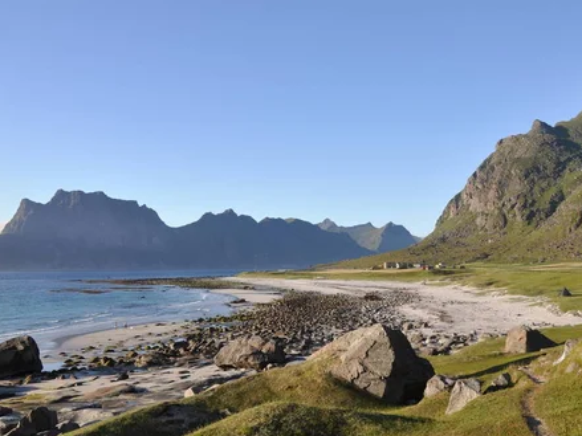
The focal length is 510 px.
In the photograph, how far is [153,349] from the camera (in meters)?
68.5

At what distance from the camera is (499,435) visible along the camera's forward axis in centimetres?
1873

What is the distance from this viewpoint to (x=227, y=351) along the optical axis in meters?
54.1

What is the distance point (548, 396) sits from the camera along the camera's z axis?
878 inches

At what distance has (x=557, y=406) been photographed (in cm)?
2099

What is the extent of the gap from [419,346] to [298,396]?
28.4 m

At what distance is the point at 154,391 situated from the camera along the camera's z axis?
44.3 m

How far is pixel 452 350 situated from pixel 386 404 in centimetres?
2378

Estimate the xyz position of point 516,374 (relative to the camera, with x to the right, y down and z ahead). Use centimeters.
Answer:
(1201, 834, 2741)

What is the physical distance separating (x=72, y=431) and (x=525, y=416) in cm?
2266

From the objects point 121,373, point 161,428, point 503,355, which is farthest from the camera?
point 121,373

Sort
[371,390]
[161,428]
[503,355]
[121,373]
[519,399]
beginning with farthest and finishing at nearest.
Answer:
[121,373] > [503,355] > [371,390] > [161,428] > [519,399]

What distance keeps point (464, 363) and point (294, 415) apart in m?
23.7

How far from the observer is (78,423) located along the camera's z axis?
34.2m

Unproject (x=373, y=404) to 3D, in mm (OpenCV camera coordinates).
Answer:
(5223, 11855, 32858)

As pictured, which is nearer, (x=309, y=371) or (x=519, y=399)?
(x=519, y=399)

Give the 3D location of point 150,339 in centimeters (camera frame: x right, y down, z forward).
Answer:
(-2133, 1855, 7921)

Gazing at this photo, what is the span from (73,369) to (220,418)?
3218 cm

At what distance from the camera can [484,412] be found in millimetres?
22449

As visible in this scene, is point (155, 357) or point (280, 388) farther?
point (155, 357)

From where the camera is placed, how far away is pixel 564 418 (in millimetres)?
19526

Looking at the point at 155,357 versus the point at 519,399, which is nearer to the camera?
the point at 519,399

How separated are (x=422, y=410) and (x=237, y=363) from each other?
2775 centimetres
